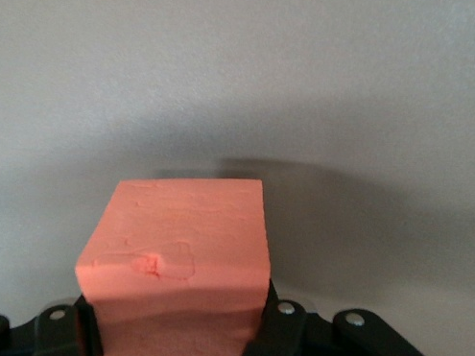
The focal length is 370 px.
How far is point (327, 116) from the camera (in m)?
0.177
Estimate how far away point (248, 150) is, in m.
0.193
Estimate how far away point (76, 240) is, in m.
0.249
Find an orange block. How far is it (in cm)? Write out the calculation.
Position in the image: (173, 266)
Opposite edges: (77, 274), (269, 274)
Size in the image = 269 - 77 = 192 px
Physical size: about 6.0 cm
Depth = focal length * physical size / size in the image = 370 * 6.0 / 192 = 11.6 cm
